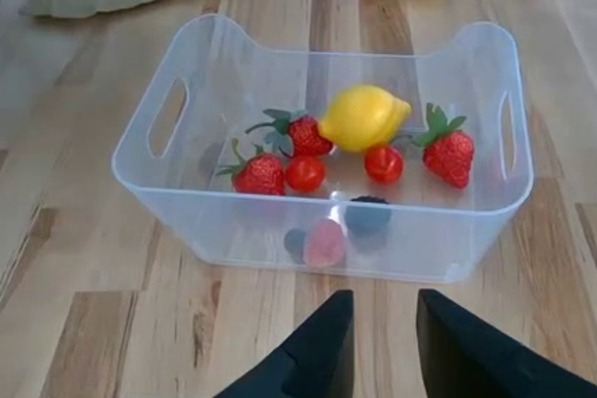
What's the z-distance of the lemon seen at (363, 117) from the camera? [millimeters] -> 276 mm.
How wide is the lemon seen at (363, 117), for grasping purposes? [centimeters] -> 4.5 cm.
